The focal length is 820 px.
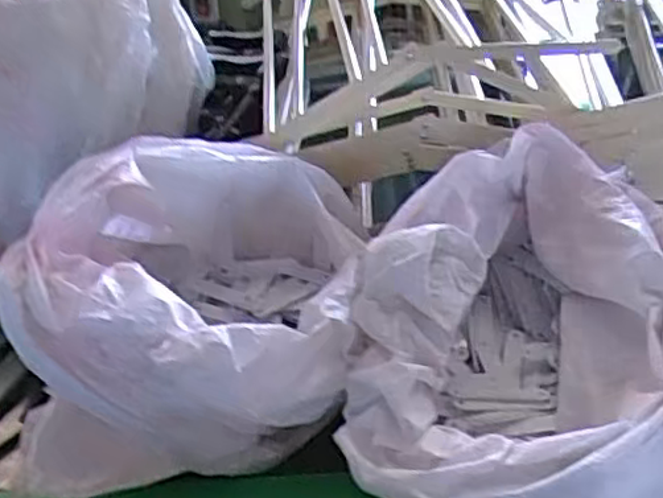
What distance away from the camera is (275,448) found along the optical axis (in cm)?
71.5

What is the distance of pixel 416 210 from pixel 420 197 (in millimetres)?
13

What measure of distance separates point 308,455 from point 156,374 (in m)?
0.160

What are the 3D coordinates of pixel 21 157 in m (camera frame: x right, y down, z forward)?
(-0.385, -0.113, 1.033)

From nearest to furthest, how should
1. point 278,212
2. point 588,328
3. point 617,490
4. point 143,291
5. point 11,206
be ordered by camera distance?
point 617,490
point 143,291
point 588,328
point 278,212
point 11,206

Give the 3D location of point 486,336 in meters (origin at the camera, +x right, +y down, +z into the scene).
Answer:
(0.155, 0.087, 0.817)

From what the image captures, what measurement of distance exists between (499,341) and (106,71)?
0.616 metres

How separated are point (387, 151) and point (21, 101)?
473 mm

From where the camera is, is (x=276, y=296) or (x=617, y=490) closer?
(x=617, y=490)

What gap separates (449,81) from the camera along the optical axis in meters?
0.909

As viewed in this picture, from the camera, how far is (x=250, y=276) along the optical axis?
0.869 meters

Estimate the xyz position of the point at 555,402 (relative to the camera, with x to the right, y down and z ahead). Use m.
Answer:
(0.198, 0.135, 0.720)

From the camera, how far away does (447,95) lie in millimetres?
924

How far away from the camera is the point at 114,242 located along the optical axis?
0.852 meters

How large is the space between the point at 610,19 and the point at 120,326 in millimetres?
1198

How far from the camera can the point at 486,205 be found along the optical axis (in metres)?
0.804

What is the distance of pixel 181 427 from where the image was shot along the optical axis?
68.1cm

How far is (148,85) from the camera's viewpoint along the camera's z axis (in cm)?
109.2

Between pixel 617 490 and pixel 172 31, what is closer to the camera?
pixel 617 490

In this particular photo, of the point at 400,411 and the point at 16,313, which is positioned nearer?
the point at 400,411

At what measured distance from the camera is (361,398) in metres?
0.651

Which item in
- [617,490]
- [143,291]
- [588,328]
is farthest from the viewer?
[588,328]

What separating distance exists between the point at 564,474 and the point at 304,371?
21.6cm
